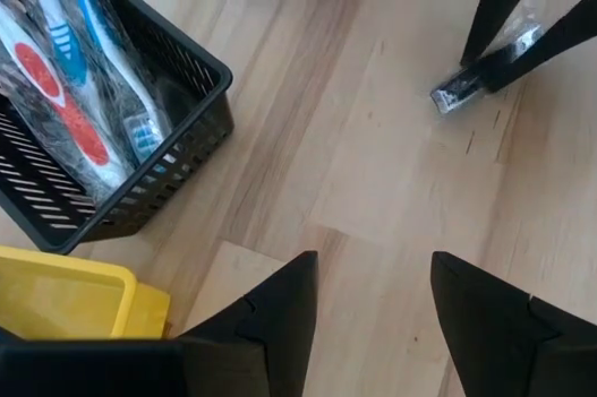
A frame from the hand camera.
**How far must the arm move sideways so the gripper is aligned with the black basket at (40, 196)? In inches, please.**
left by 6.3 inches

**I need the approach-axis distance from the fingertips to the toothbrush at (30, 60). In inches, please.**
~3.8 inches

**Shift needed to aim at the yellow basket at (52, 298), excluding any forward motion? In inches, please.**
left by 6.8 inches and down by 2.4 inches

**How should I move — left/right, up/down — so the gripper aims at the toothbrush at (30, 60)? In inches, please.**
left by 6.5 inches and up by 2.5 inches

